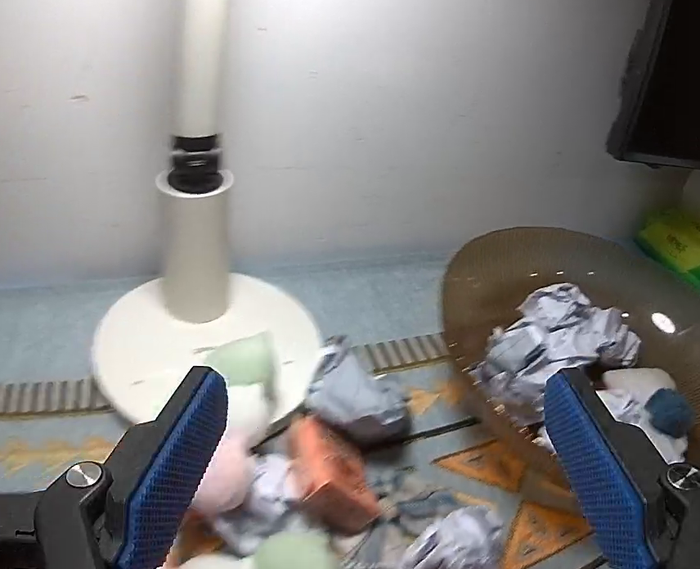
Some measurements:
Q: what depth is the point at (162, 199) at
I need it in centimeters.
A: Close to 29.1 cm.
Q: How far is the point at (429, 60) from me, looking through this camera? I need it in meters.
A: Somewhere near 0.363 m.
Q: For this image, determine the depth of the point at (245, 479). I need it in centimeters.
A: Depth: 22.1 cm.
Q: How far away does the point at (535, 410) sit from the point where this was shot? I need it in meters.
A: Close to 0.284 m.
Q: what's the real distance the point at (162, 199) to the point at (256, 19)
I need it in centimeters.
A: That's roughly 13.8 cm.
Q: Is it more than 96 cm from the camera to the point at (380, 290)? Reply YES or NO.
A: NO
